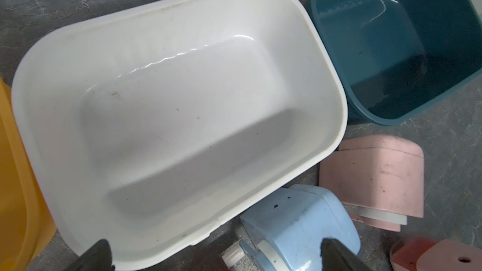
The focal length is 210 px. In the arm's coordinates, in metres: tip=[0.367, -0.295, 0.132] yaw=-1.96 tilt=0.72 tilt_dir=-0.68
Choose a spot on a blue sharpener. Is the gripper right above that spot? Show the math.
Blue sharpener: at (302, 225)
Where the gripper would land: (194, 229)
Gap right in the picture ≈ 0.076 m
Gap up in the picture ≈ 0.001 m
Picture right, in the arm's axes = (cos(yaw), sin(yaw)) = (cos(-1.96), sin(-1.96)) = (-0.379, -0.925)
Picture up, in the arm's axes = (-sin(yaw), cos(yaw)) = (0.925, -0.379)
Move = gap right * picture right + gap up * picture up = 0.076 * (-0.379, -0.925) + 0.001 * (0.925, -0.379) = (-0.028, -0.071) m
New position = tip + move = (0.367, -0.295) + (-0.028, -0.071) = (0.339, -0.366) m
Distance to move = sqrt((-0.028)^2 + (-0.071)^2) = 0.076 m
Lined up (within 0.02 m)? 0.076 >= 0.02, so no
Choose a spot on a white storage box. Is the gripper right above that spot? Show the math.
White storage box: at (169, 107)
Where the gripper would land: (194, 229)
Gap right in the picture ≈ -0.018 m
Gap up in the picture ≈ 0.100 m
Picture right, in the arm's axes = (cos(yaw), sin(yaw)) = (cos(-1.96), sin(-1.96)) = (-0.379, -0.925)
Picture up, in the arm's axes = (-sin(yaw), cos(yaw)) = (0.925, -0.379)
Move = gap right * picture right + gap up * picture up = -0.018 * (-0.379, -0.925) + 0.100 * (0.925, -0.379) = (0.099, -0.021) m
New position = tip + move = (0.367, -0.295) + (0.099, -0.021) = (0.466, -0.316) m
Distance to move = sqrt(0.099^2 + (-0.021)^2) = 0.101 m
Lined up (within 0.02 m)? 0.101 >= 0.02, so no
